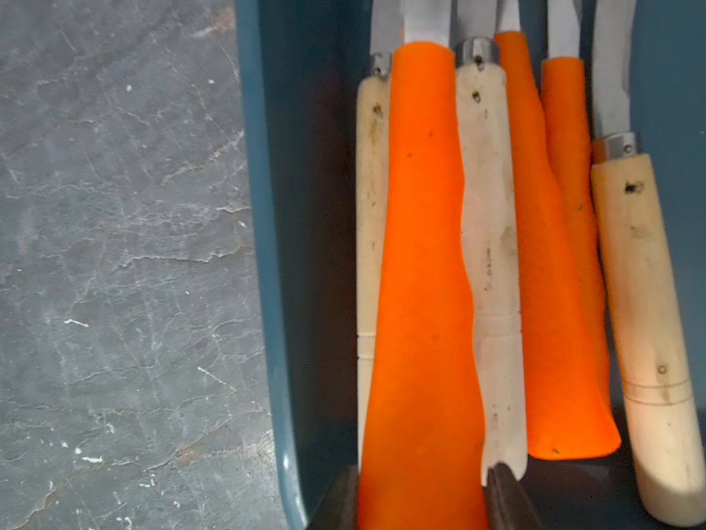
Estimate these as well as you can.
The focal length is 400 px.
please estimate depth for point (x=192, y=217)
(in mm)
It's 220 millimetres away.
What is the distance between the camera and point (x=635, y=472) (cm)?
It's roughly 13.7 centimetres from the lens.
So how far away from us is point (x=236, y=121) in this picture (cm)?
It's about 20.6 centimetres away.
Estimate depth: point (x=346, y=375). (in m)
Maybe 0.150 metres.
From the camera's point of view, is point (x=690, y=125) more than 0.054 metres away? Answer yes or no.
yes
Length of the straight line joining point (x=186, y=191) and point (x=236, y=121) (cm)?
Approximately 4.3 centimetres.
